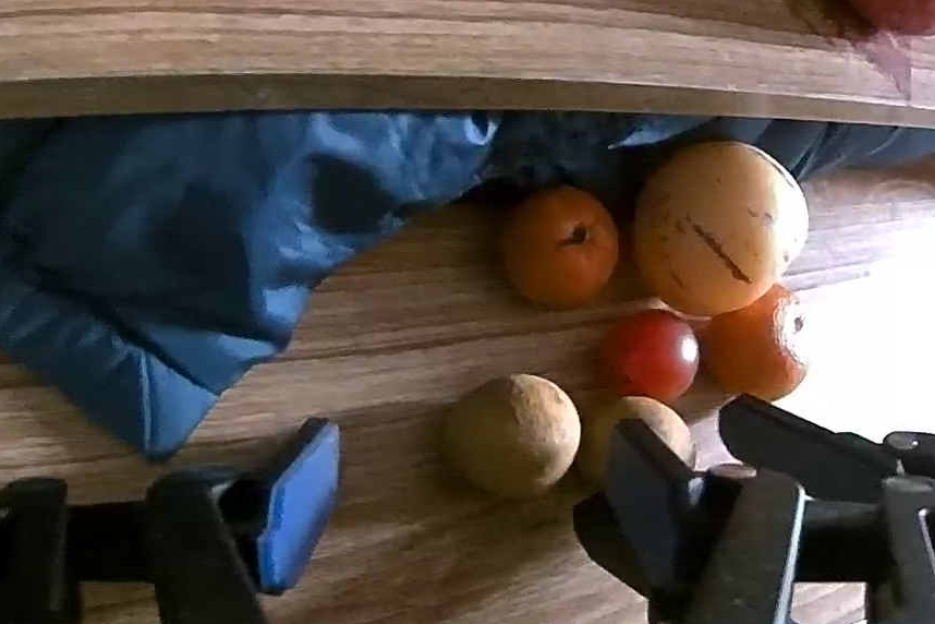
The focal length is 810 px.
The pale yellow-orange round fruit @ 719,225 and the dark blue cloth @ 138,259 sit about 5.0 inches from each other.
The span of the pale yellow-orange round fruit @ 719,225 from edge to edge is 1.6 inches.
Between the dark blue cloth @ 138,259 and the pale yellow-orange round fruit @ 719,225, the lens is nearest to the dark blue cloth.
